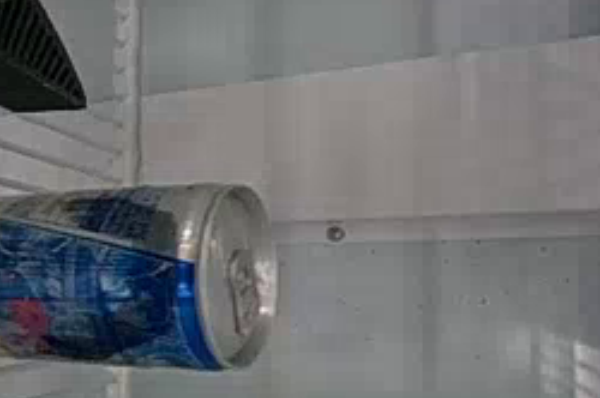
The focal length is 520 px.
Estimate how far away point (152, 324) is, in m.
0.129
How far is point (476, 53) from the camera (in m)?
0.263
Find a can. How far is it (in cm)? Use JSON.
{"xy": [116, 276], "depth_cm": 12.9}
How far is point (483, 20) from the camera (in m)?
0.281
